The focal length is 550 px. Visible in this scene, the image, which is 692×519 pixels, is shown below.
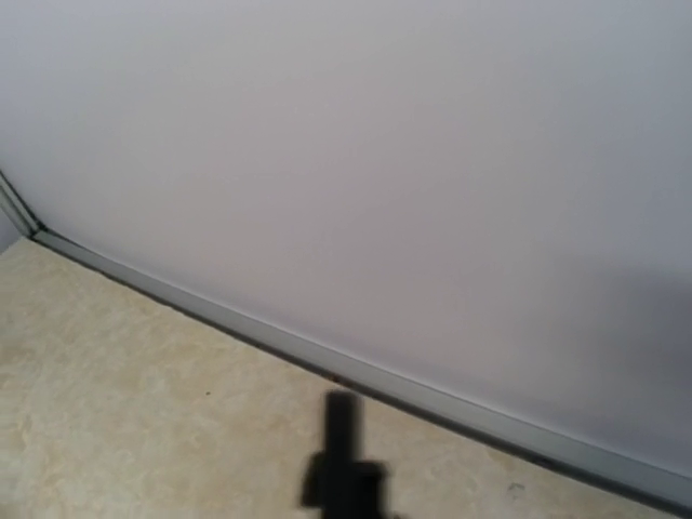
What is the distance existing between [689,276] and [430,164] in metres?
0.132

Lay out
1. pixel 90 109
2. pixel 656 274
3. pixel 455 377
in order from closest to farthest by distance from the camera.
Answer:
pixel 656 274 < pixel 455 377 < pixel 90 109

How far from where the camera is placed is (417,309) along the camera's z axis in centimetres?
36.8

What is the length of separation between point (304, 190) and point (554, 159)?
0.567 feet

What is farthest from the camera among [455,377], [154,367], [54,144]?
[54,144]

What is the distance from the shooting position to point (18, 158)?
28.89 inches

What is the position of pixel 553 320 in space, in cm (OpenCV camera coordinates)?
(11.7, 3.3, 29.3)

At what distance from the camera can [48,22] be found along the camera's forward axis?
1.340ft

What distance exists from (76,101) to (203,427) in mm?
322

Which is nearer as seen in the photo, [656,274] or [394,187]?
[656,274]

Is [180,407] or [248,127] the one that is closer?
[248,127]

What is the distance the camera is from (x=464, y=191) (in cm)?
27.0

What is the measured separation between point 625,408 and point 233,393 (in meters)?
0.325

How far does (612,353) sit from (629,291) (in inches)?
1.97

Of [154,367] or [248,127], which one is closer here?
[248,127]

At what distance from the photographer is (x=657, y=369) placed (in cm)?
26.6

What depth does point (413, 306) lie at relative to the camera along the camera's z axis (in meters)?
0.369

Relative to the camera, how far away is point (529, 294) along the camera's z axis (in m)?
0.291

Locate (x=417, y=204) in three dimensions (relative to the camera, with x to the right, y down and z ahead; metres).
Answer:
(0.042, -0.030, 0.298)

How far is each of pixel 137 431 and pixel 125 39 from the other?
13.38 inches

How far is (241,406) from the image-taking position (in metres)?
0.470

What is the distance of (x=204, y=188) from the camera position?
17.12 inches

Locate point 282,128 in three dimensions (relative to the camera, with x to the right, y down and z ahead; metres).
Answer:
(-0.034, -0.078, 0.322)
